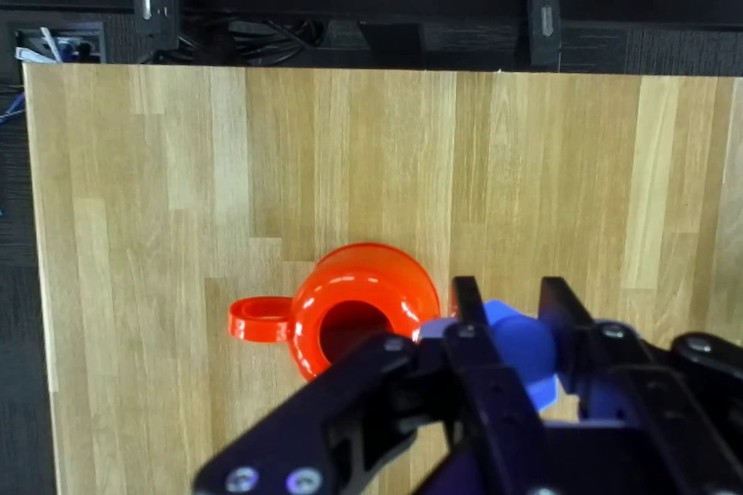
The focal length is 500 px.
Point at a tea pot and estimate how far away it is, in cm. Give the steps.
Location: (377, 271)
Edge pixels: (257, 342), (425, 271)
Size in the image = sqrt((425 - 257)^2 + (342 - 271)^2) = 182 px
Real size: about 13.2 cm
Distance from the camera = focal length * real size / size in the image = 500 * 13.2 / 182 = 36.3 cm
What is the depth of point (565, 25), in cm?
37.3
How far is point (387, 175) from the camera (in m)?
0.40
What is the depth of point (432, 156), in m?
0.40
